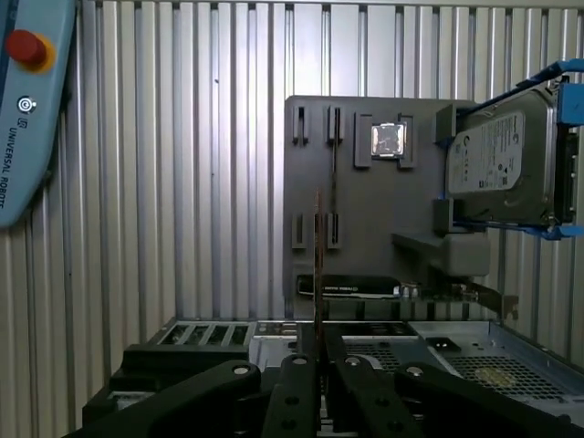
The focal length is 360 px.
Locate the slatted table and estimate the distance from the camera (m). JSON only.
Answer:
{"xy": [182, 182], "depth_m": 0.383}

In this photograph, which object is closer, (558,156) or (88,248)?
(558,156)

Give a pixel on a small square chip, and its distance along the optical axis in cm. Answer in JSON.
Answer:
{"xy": [388, 140], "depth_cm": 37.2}

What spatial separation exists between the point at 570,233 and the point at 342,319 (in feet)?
0.747

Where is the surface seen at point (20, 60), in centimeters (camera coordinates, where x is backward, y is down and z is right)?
(-32.7, -14.9, -24.9)

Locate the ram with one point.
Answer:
[318,274]

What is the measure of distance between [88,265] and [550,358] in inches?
17.76

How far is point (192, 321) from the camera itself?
0.384 m

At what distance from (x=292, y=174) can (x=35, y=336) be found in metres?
0.328

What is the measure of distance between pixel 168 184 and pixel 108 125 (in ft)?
0.291

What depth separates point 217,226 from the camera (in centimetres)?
38.7

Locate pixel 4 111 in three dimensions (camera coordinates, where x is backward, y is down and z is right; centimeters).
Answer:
(-34.4, -10.7, -27.8)

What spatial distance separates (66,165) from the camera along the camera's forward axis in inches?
14.92

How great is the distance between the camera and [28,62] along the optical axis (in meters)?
0.330

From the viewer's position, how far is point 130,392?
0.234 metres

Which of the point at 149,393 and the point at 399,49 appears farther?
the point at 399,49

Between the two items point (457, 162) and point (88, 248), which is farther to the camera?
point (88, 248)

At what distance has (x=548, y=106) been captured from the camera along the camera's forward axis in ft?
0.793

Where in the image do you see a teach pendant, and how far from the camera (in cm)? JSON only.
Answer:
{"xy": [28, 100], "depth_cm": 34.3}

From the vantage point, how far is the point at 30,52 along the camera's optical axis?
1.069 feet

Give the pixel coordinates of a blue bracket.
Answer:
(572, 104)

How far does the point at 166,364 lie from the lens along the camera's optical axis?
0.249 metres

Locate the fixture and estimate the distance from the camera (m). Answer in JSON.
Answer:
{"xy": [366, 238], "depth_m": 0.385}
